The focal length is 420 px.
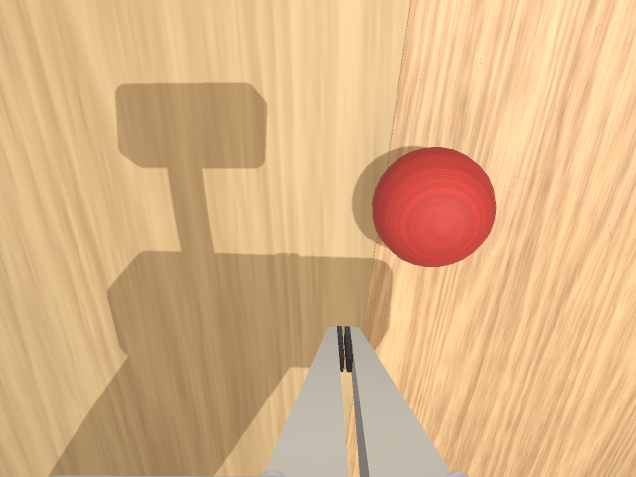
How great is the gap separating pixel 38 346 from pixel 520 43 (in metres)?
0.352

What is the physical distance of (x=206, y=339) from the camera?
0.278m

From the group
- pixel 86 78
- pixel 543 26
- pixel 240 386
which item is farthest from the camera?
pixel 240 386

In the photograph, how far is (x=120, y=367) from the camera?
11.62 inches

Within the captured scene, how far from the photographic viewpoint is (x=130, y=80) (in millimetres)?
219

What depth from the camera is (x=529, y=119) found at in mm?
206

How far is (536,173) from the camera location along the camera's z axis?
21.5cm

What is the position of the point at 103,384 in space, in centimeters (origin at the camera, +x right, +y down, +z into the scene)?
(-15.5, 10.6, 30.3)

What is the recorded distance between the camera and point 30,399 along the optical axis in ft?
1.038

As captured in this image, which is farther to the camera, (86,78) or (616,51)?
(86,78)

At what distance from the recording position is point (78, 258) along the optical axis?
26.4 cm

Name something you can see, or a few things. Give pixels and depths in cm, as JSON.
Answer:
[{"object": "ball", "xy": [433, 207], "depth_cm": 17.1}]

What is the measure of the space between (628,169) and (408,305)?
0.437 ft

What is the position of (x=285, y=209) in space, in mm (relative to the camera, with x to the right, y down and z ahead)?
(-18, -17, 238)

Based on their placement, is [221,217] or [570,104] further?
[221,217]

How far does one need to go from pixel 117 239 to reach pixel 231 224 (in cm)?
7.4

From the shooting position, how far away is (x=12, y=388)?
12.35 inches

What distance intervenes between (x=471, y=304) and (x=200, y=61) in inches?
7.96
